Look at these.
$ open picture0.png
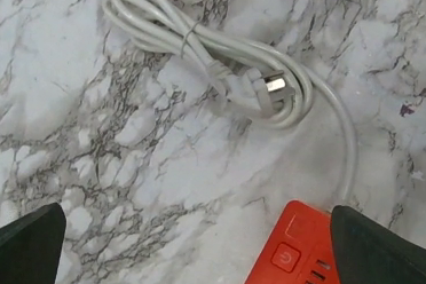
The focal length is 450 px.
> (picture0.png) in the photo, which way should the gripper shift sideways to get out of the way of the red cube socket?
left
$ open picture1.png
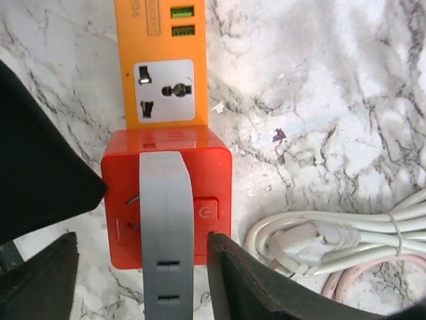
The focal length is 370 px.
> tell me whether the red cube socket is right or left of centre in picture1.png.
left
